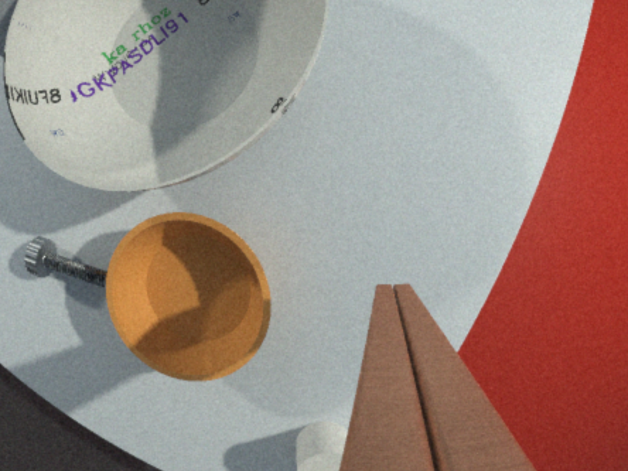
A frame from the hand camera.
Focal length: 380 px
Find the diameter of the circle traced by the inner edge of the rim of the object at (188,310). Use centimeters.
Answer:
~6.3 centimeters.
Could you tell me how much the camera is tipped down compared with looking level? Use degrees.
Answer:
~84°.
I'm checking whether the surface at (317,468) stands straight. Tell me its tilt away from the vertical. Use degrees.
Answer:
~90°.
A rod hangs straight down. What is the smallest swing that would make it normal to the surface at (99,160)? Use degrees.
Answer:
~61°.
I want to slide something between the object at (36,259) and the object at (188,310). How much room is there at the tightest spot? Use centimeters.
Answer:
~1.0 centimeters.
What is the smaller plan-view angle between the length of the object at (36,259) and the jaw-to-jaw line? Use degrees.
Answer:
~13°.
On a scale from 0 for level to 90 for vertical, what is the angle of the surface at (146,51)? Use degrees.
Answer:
~0°.
